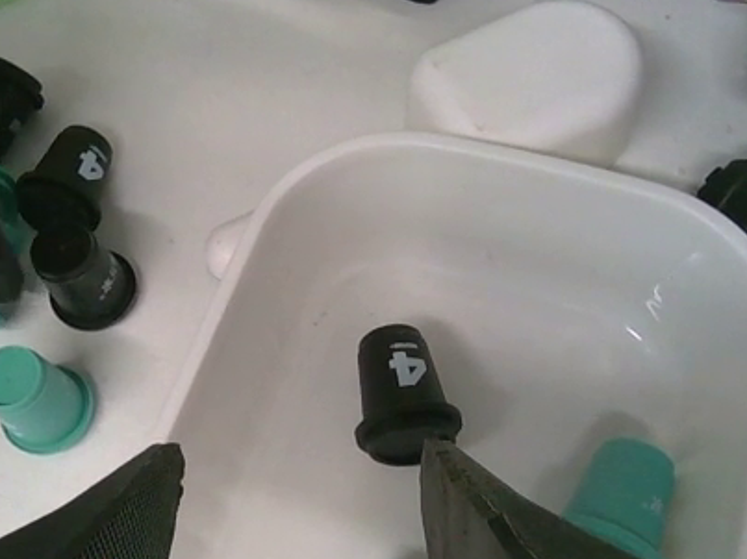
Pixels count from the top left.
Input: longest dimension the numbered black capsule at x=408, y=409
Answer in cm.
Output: Around 4.9 centimetres long.
